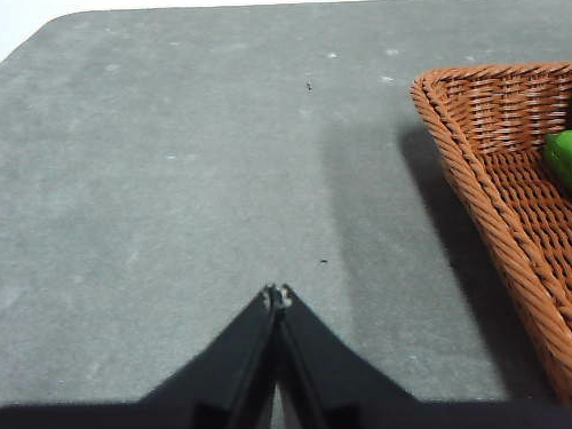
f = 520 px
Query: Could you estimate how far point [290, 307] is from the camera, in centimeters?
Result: 11.7 cm
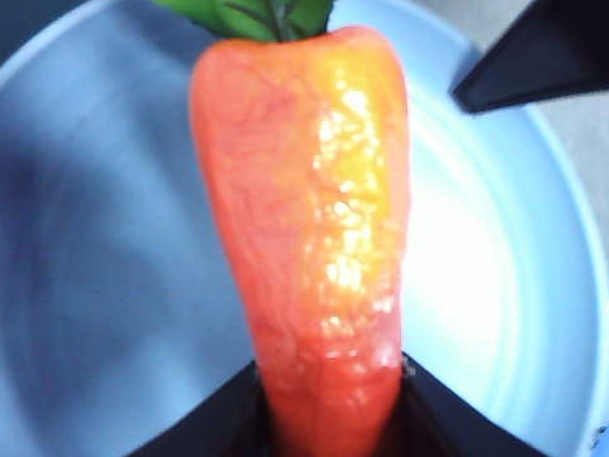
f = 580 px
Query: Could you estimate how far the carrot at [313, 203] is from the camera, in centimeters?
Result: 9.9 cm
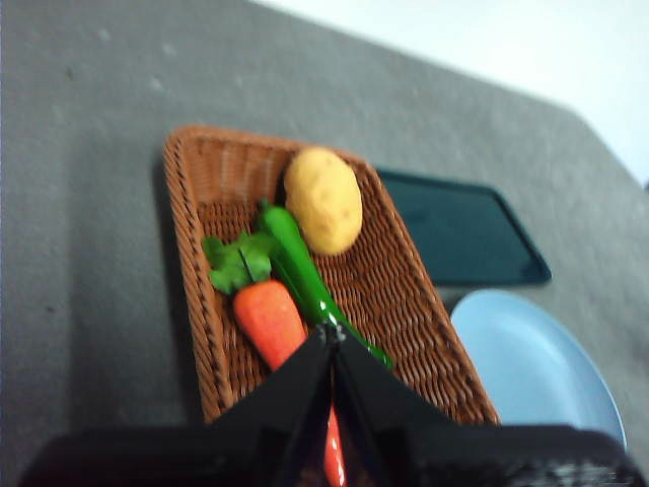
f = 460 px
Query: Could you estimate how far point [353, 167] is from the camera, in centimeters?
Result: 43.1 cm
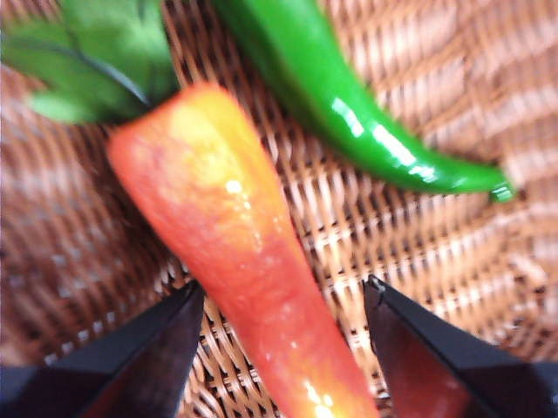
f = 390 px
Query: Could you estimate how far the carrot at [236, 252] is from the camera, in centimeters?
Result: 11.3 cm
